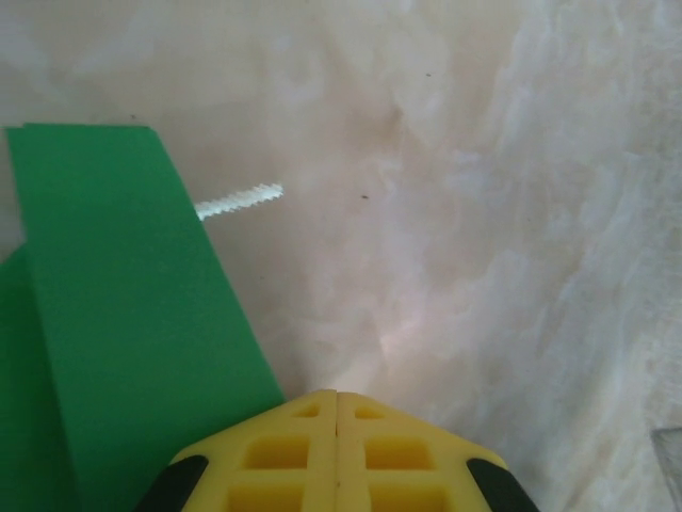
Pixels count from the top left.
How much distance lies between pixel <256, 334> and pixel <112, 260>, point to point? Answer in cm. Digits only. 3.5
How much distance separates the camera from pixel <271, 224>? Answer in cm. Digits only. 9.0
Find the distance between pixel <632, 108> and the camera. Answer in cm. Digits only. 19.6
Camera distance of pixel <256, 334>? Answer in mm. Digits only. 91
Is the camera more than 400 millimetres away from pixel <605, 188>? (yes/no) no
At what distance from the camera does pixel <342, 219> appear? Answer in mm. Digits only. 101
